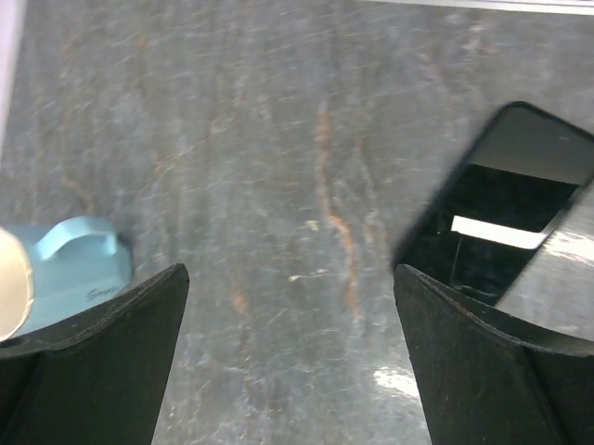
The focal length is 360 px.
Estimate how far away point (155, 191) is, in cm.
35.0
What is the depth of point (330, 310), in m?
0.297
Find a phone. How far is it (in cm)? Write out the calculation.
Location: (512, 189)
Endpoints: (454, 171), (546, 238)
Apparent span = √((546 − 454)² + (238 − 171)²) = 114 px
True span ≈ 7.7 cm
Distance from the camera = focal length × true span ÷ apparent span = 360 × 7.7 ÷ 114 = 24.3 cm
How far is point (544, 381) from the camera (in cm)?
6.1
